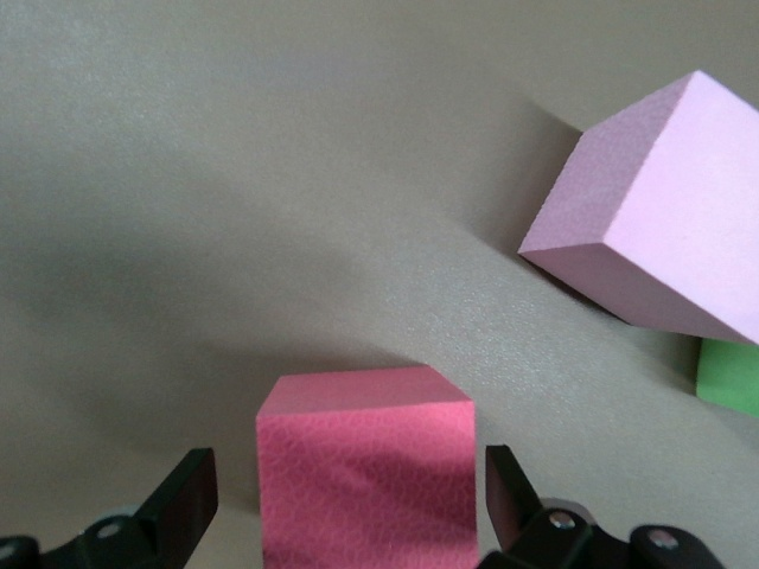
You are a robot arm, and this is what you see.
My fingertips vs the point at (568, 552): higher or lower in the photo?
Higher.
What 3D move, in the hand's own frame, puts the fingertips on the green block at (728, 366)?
Right: 15.1cm, then up: 2.5cm, then forward: 2.1cm.
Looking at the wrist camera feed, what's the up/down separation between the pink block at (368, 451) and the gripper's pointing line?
Up: 1.9cm.
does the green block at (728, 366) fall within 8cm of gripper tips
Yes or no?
No.
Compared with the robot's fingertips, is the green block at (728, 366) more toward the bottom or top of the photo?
Top.
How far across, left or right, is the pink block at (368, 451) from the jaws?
Right: 0.7cm.
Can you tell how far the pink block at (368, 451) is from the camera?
12.4cm.
